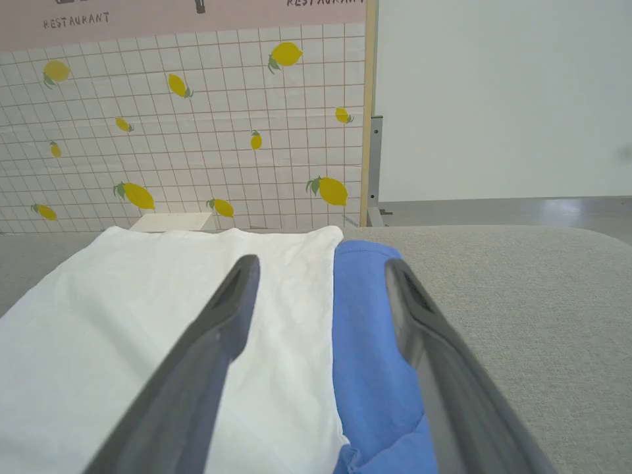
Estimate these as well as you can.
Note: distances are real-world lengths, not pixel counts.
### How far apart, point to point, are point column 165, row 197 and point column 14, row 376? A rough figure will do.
78 cm

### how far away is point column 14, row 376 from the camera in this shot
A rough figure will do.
25 cm

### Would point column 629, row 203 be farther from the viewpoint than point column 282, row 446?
Yep

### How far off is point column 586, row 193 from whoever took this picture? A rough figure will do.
107 cm

